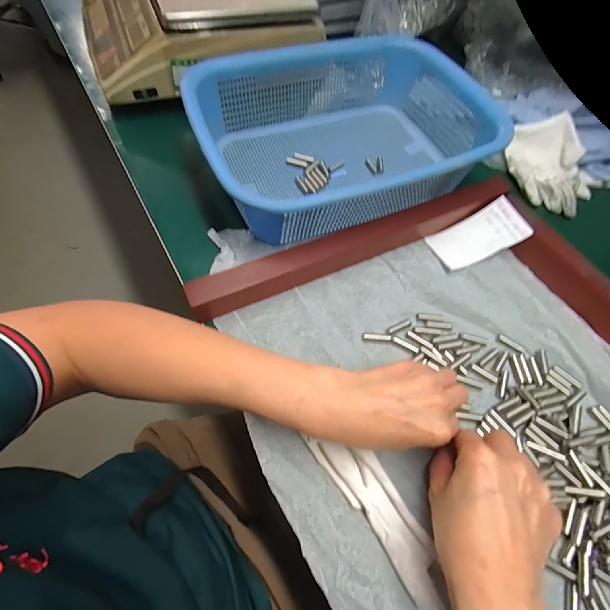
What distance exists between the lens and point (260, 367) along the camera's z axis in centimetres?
22.9

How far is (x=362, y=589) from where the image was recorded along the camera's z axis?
22.2 cm

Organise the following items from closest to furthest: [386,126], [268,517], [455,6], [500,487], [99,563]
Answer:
[500,487], [99,563], [268,517], [386,126], [455,6]

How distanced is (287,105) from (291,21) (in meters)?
0.10

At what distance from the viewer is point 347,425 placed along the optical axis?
0.726ft

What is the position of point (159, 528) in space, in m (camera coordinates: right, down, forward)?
(-0.135, 0.207, 0.295)

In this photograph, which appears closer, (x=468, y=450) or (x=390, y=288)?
(x=468, y=450)

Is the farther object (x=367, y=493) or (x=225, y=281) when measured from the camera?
(x=225, y=281)

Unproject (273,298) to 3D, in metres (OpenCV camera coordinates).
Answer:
(-0.033, -0.007, 0.337)

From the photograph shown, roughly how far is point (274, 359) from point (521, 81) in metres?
0.64

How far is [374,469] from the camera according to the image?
252 millimetres

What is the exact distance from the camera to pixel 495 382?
31.0 cm

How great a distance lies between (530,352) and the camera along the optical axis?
324 millimetres

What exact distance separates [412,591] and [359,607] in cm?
3.9

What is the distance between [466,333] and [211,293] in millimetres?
259

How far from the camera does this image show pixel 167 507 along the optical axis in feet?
1.05

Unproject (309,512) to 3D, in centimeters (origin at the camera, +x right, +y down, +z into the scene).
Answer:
(0.4, 15.8, 24.2)

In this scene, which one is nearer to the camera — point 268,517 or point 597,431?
point 597,431

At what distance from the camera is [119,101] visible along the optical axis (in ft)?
1.39

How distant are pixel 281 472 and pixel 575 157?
0.55 m

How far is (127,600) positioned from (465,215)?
0.48 meters

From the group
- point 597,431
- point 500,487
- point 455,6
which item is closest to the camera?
point 500,487

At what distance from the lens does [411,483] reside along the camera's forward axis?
10.46 inches
